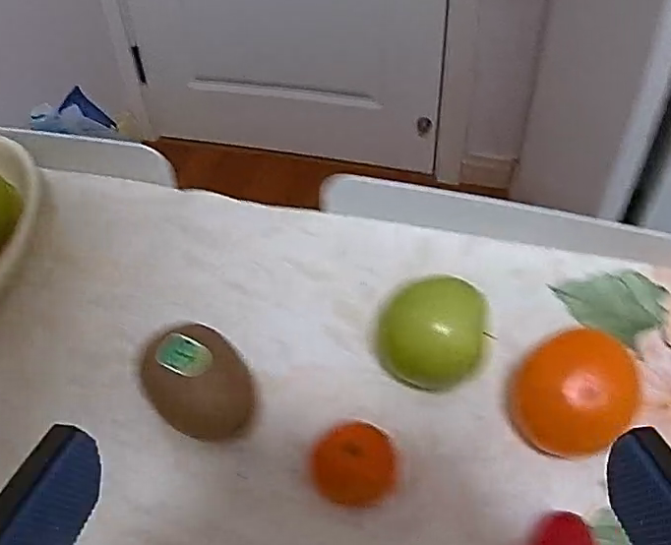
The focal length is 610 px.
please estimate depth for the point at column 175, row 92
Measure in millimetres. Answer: ~1448 millimetres
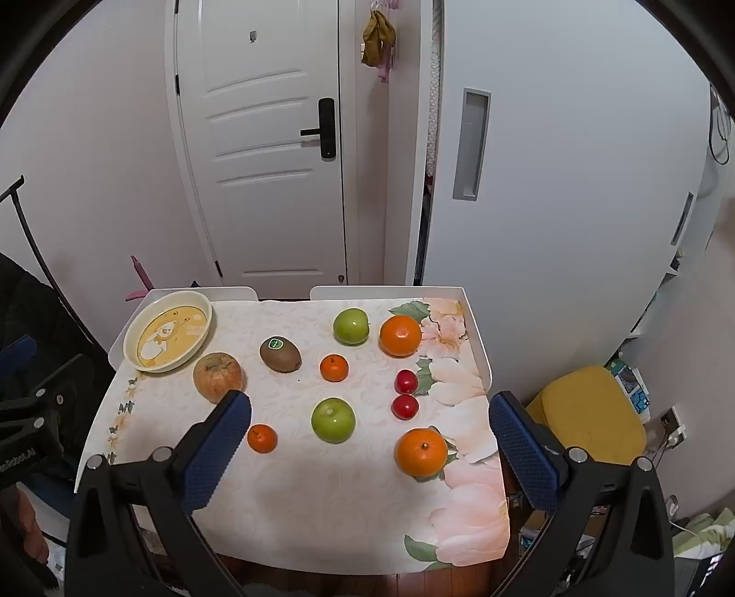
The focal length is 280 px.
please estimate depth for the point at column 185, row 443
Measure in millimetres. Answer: ~67 millimetres
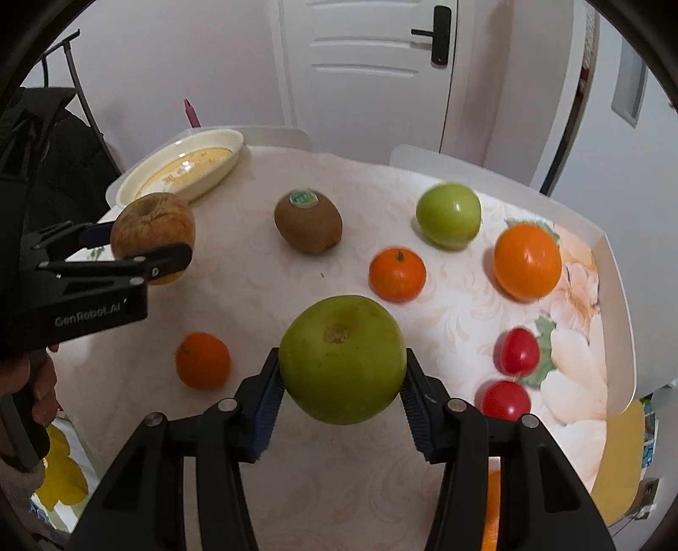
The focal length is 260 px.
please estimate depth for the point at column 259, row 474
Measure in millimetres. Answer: ~114 millimetres
